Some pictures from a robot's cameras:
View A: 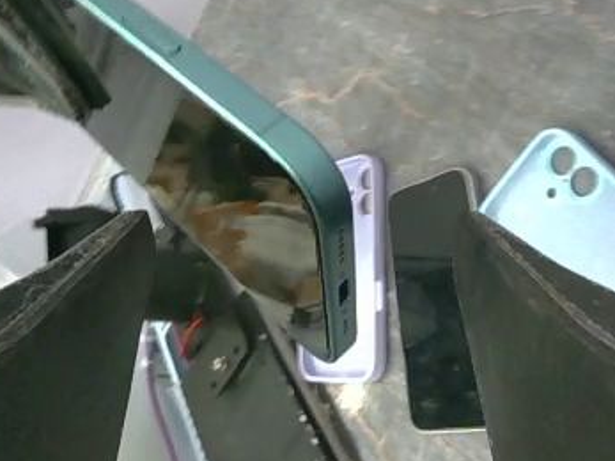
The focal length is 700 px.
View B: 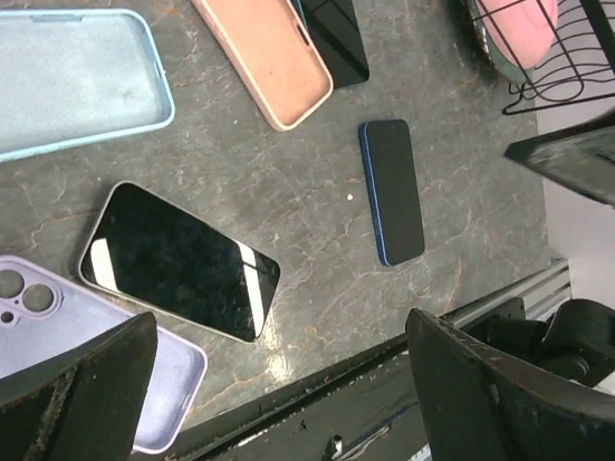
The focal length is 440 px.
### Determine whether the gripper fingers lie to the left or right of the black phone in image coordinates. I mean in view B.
right

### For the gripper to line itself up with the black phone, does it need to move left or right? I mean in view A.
right

